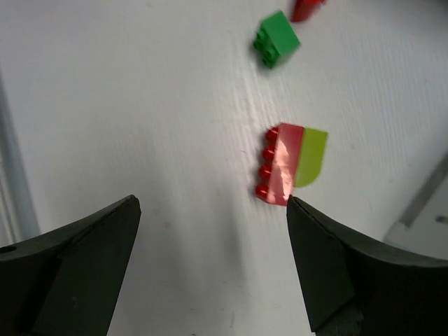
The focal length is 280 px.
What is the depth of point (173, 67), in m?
0.236
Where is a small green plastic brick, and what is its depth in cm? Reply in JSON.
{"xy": [276, 41], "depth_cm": 21.0}
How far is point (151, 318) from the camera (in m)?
0.240
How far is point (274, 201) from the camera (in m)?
0.213
